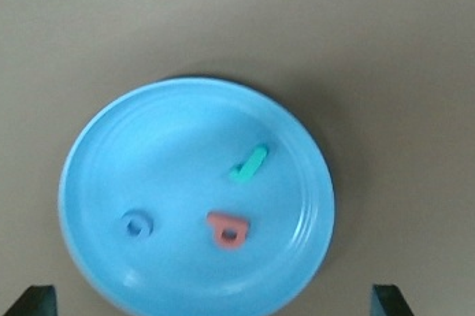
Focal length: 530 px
the blue plate located at (164, 159) forward offset from the jaw tips along the gripper's pointing direction (centimetres): 22.6
the blue plate located at (164, 159) lateral position vs fingertips (centimetres): 5.2 to the left
lens-to-teal hook located at (248, 164) distance (centimetres): 38.2
distance, fingertips to the pink letter located at (229, 231) (centimetres): 24.1
